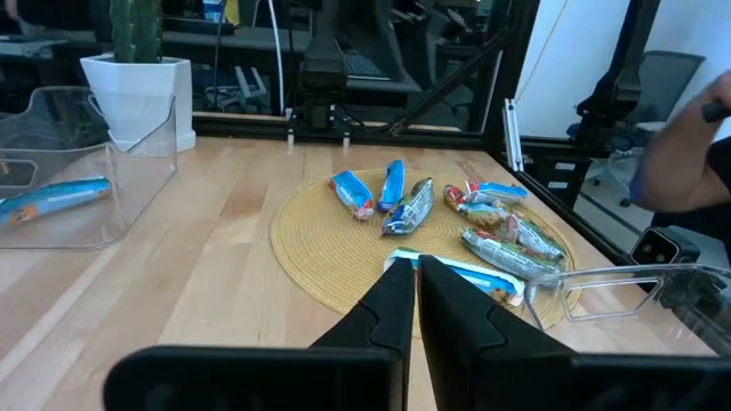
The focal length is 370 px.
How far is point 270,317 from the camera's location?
310mm

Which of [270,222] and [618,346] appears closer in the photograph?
[618,346]

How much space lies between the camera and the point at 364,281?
0.359m

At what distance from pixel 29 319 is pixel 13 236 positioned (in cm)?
14.6

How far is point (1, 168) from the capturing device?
32.4 cm

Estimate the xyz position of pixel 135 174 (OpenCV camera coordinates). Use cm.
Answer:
(-26.5, -4.0, 41.6)

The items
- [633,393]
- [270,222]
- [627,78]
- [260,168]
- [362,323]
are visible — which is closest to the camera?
[633,393]

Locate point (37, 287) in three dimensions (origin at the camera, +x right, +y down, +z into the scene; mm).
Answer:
(-290, 68, 320)

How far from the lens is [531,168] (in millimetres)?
829

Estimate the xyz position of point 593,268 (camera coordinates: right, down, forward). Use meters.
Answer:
(0.258, 0.069, 0.423)

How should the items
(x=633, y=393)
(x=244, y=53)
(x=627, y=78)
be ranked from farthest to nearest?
1. (x=244, y=53)
2. (x=627, y=78)
3. (x=633, y=393)

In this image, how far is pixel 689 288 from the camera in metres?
0.366

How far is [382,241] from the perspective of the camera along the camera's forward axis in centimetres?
42.6

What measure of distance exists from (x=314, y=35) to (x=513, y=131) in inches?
16.15

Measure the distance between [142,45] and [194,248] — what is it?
373 millimetres

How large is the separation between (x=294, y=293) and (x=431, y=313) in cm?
27.3

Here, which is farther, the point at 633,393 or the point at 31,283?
the point at 31,283

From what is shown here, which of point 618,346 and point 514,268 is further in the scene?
point 514,268

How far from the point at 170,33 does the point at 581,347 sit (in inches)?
49.64

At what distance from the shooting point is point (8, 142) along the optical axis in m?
0.470

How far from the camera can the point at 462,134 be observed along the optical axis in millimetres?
798

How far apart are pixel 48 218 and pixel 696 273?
2.256 ft

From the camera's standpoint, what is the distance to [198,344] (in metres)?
0.281
